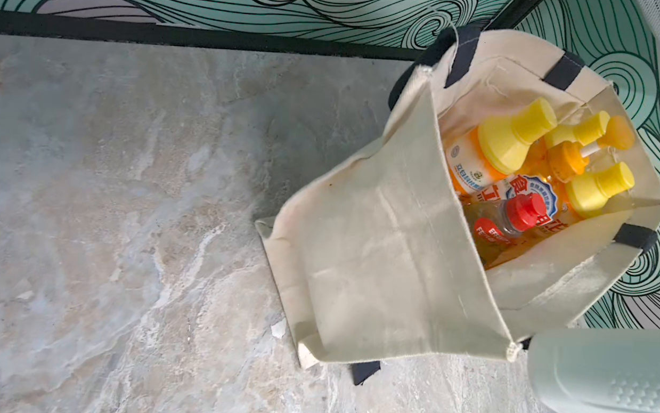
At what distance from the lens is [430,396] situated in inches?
16.03

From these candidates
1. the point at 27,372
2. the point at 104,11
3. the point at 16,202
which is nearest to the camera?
the point at 27,372

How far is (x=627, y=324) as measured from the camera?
0.609 meters

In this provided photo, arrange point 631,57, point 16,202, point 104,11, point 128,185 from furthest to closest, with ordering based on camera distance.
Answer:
point 631,57 → point 104,11 → point 128,185 → point 16,202

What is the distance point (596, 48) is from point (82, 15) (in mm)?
745

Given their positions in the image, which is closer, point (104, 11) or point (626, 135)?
point (626, 135)

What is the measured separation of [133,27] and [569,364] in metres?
0.501

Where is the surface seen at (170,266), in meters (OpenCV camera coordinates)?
(-0.139, 0.052, 0.347)

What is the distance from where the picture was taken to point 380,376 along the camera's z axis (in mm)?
391

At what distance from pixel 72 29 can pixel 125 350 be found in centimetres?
30.1

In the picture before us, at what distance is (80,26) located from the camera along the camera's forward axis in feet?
1.362

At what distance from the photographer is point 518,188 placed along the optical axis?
323 mm

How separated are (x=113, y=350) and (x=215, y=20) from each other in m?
0.367

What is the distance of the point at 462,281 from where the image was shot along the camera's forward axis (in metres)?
0.181

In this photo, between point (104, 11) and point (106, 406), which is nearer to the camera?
point (106, 406)

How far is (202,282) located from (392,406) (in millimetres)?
236

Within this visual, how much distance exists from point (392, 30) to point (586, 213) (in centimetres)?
43.4

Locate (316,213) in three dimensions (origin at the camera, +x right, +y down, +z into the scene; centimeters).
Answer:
(-0.8, 0.7, 29.2)

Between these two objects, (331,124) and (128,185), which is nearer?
(128,185)

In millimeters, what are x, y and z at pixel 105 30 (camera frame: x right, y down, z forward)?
(-226, -169, 425)

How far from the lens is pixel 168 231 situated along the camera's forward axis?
35.8cm

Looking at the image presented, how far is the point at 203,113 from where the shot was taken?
0.419m

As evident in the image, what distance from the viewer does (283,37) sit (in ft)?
1.781
